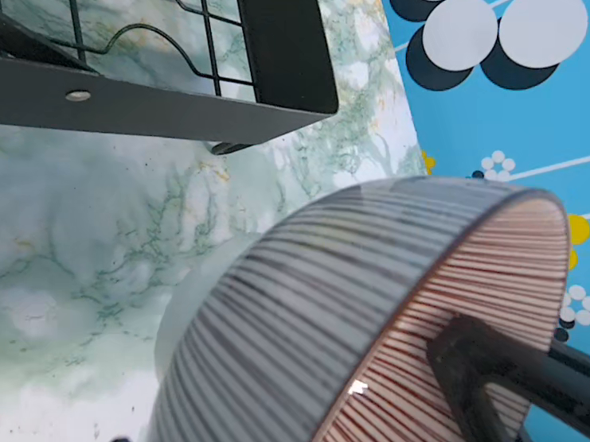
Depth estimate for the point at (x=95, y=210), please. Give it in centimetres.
roughly 23.5 centimeters
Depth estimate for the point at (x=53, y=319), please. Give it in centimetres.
roughly 20.9 centimeters
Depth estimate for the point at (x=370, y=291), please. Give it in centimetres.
roughly 7.7 centimeters
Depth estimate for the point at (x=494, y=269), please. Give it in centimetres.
roughly 14.6 centimeters
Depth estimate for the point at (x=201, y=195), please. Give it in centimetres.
roughly 29.9 centimeters
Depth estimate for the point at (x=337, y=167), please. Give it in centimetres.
roughly 44.5 centimeters
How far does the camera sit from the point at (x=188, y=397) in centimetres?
roughly 8.3 centimeters
